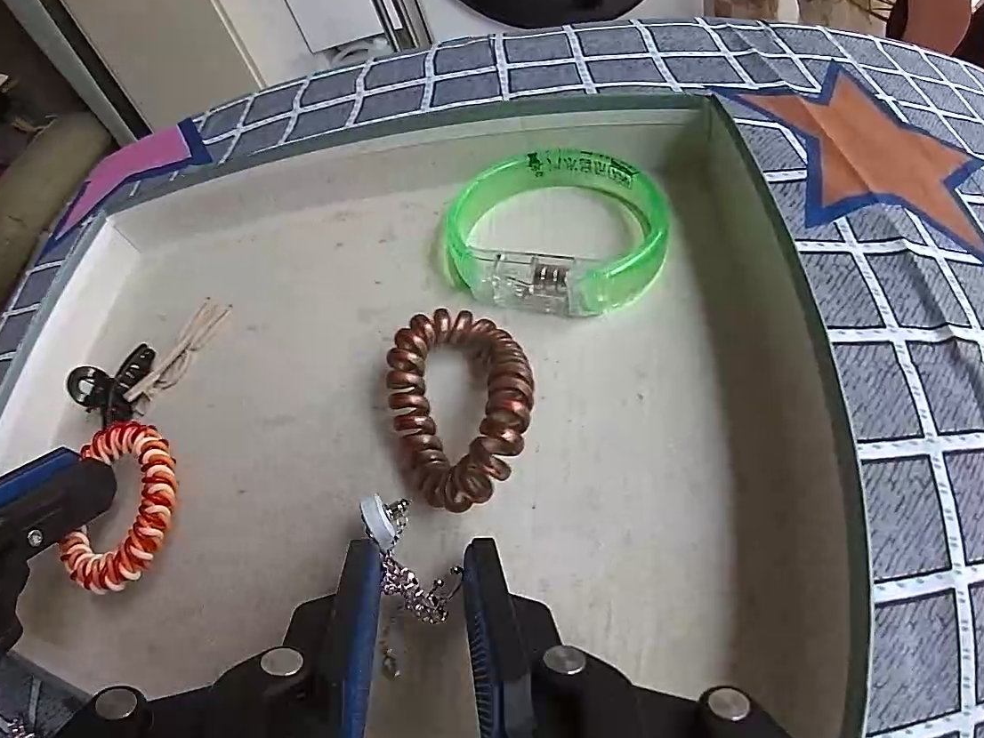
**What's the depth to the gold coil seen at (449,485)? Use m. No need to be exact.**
0.13

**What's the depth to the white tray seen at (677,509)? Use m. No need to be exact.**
0.12

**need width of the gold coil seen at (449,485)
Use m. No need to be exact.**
0.04

